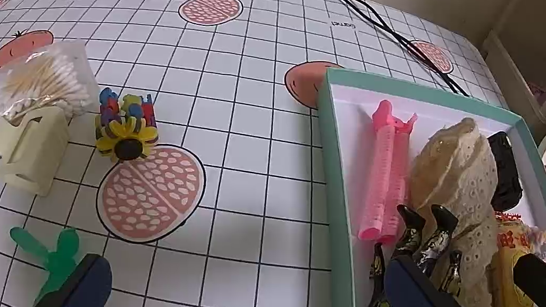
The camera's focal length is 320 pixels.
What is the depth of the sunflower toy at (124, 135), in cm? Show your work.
Actual size ≈ 4.1 cm
Endpoints: (120, 162), (132, 94)
Apparent size = sqrt((132 - 120)^2 + (162 - 94)^2) = 69 px
Distance from the camera = focal length * actual size / apparent size = 320 * 4.1 / 69 = 19.0 cm
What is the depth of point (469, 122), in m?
0.162
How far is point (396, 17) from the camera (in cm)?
36.4
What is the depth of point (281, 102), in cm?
24.6
